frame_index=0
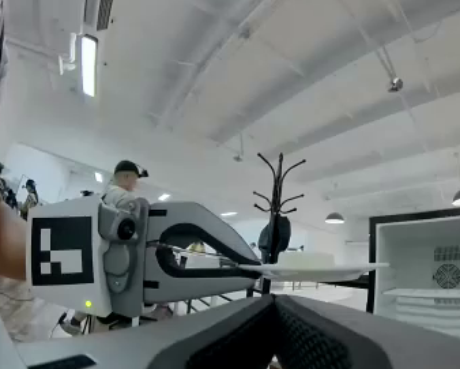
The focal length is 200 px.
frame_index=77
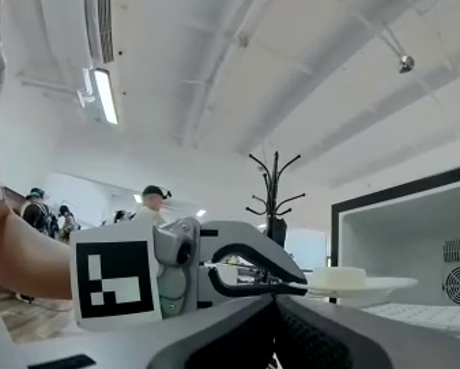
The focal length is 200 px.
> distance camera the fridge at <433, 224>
About 0.33 m from the camera.
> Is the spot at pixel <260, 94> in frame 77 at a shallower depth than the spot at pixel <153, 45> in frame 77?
no
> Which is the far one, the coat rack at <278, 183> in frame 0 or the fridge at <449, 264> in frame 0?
Looks like the coat rack.
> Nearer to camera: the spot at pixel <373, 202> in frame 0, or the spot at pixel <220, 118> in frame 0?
The spot at pixel <220, 118> in frame 0, by the look of it.
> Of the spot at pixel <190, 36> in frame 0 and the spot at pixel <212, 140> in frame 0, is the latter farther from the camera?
yes
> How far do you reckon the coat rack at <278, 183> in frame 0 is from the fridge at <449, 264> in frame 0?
My estimate is 1.21 m.
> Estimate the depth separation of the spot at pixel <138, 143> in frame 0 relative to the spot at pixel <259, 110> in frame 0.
It's 1.15 m deeper.
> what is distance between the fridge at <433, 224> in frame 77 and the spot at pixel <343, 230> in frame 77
Best guess: 0.23 m.
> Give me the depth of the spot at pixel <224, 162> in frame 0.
That's 6.18 m.
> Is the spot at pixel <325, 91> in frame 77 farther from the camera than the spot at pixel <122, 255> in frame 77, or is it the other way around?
I'd go with the spot at pixel <325, 91> in frame 77.
